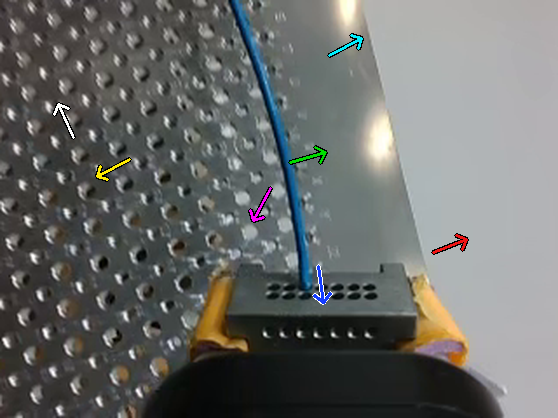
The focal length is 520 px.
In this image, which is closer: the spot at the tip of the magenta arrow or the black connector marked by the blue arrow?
black connector marked by the blue arrow
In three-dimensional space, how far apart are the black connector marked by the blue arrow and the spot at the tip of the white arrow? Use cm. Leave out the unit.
24
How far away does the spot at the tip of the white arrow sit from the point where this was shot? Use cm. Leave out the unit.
30
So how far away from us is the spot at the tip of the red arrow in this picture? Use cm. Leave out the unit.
31
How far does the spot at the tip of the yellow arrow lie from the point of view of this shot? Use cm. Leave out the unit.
29
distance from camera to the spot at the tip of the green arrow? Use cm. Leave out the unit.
30
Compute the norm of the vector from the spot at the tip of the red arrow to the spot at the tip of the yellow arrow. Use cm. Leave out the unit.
21
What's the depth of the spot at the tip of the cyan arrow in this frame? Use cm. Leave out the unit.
31
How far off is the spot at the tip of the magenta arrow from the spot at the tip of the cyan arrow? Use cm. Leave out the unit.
12
